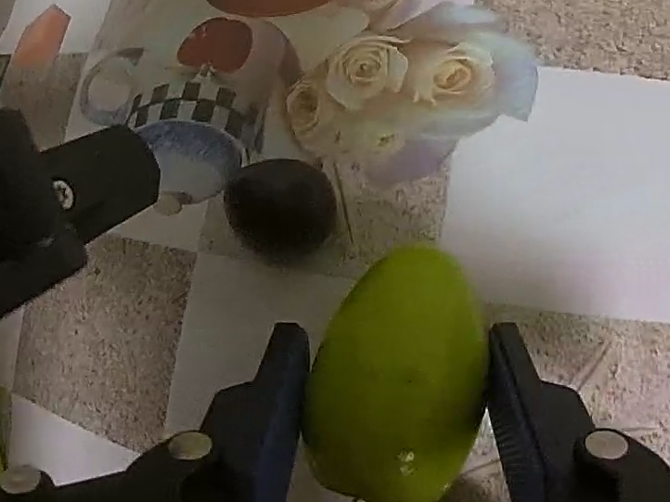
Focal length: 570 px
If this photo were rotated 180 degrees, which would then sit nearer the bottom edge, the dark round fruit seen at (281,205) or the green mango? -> the dark round fruit
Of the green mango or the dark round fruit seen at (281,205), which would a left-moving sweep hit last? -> the dark round fruit
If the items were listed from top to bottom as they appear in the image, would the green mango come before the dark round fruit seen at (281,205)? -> no
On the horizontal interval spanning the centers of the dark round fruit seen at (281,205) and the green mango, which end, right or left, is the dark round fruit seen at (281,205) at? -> left
